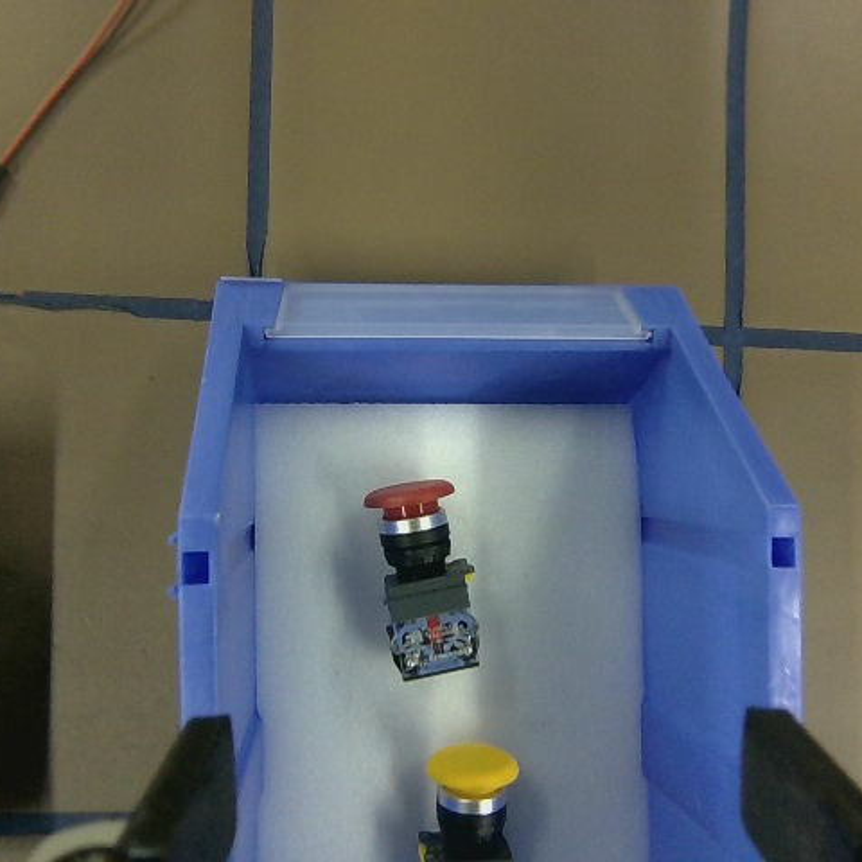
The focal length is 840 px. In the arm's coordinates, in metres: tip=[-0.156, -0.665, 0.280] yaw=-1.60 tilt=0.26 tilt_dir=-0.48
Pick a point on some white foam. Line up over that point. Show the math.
White foam: pixel (545, 507)
Where the gripper would land: (399, 624)
Offset right in the picture ≈ 0.077 m
Offset up in the picture ≈ 0.049 m
Picture right, in the arm's axes = (cos(yaw), sin(yaw)) = (cos(-1.60), sin(-1.60)) = (-0.029, -1.000)
Picture up, in the arm's axes = (-sin(yaw), cos(yaw)) = (1.000, -0.029)
Move = offset right × picture right + offset up × picture up = 0.077 × (-0.029, -1.000) + 0.049 × (1.000, -0.029) = (0.047, -0.078) m
New position = tip + move = (-0.156, -0.665) + (0.047, -0.078) = (-0.109, -0.743) m
Distance to move = √(0.047² + (-0.078)²) = 0.091 m
Lined up before moving (within 0.02 m)? 0.091 ≥ 0.02, so no
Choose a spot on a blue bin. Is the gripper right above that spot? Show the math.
Blue bin: pixel (288, 342)
Where the gripper would land: (399, 624)
Offset right in the picture ≈ -0.046 m
Offset up in the picture ≈ 0.120 m
Picture right, in the arm's axes = (cos(yaw), sin(yaw)) = (cos(-1.60), sin(-1.60)) = (-0.029, -1.000)
Picture up, in the arm's axes = (-sin(yaw), cos(yaw)) = (1.000, -0.029)
Move = offset right × picture right + offset up × picture up = -0.046 × (-0.029, -1.000) + 0.120 × (1.000, -0.029) = (0.121, 0.043) m
New position = tip + move = (-0.156, -0.665) + (0.121, 0.043) = (-0.035, -0.622) m
Distance to move = √(0.121² + 0.043²) = 0.128 m
Lined up (within 0.02 m)? 0.128 ≥ 0.02, so no
